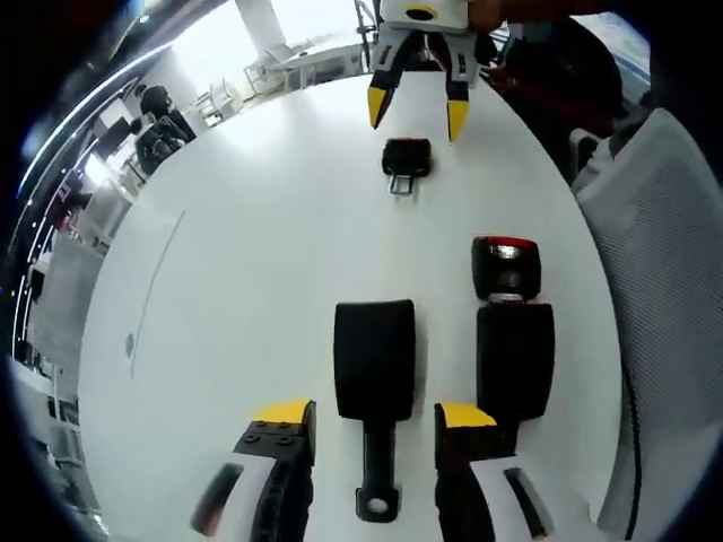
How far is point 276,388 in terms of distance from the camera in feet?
0.538

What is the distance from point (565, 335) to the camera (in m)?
0.143

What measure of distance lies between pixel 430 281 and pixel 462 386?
0.082m

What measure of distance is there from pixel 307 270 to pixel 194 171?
17.30 inches

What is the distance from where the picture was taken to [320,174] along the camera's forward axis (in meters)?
0.256

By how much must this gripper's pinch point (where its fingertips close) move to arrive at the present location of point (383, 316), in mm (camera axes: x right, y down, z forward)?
(3, -41, 29)

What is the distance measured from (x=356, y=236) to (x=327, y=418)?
5.96 inches

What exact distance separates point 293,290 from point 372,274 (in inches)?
2.72

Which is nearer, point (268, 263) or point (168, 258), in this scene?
point (268, 263)

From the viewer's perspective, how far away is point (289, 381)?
0.166 metres

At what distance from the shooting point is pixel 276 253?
21.7 cm

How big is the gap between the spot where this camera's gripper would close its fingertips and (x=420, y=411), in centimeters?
4.8

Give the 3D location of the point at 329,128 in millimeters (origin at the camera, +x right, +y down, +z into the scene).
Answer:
(-68, -248, 308)

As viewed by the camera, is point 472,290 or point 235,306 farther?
point 235,306

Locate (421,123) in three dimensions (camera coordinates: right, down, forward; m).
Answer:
(0.070, -0.234, 0.278)

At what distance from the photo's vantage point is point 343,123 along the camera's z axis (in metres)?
0.307

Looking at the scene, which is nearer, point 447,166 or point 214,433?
point 214,433

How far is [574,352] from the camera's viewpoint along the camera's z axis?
135 millimetres

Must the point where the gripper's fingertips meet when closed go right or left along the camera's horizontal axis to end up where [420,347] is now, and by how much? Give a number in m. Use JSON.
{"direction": "right", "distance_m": 0.030}

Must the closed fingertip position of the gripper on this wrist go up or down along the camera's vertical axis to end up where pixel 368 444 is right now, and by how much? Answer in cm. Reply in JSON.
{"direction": "down", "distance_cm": 4.2}

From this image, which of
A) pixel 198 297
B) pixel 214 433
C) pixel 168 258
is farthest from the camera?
pixel 168 258

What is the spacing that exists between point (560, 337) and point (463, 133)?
10.76 inches

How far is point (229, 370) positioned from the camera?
175 millimetres

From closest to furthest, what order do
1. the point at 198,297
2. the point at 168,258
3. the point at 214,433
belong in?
the point at 214,433 < the point at 198,297 < the point at 168,258

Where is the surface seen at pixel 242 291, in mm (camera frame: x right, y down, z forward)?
(-126, 4, 206)

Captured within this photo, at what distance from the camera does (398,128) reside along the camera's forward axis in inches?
11.00

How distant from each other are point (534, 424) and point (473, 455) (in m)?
0.117
